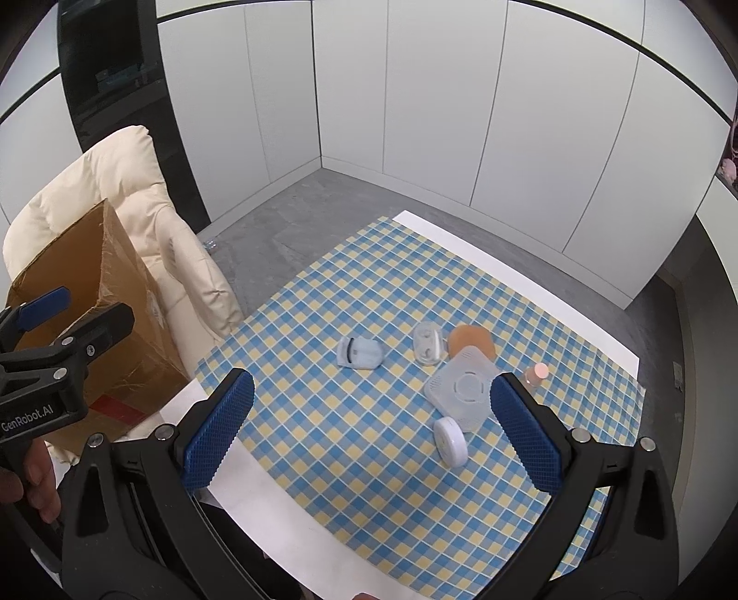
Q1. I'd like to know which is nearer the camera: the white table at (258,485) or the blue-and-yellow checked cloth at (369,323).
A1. white table

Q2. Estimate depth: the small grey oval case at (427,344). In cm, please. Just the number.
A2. 34.8

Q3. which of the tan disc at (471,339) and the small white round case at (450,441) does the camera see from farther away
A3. tan disc

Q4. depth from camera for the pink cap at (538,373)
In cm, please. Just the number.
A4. 26.9

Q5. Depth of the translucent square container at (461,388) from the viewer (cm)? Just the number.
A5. 29.1

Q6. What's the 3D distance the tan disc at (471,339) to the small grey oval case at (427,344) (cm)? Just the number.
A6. 5.8

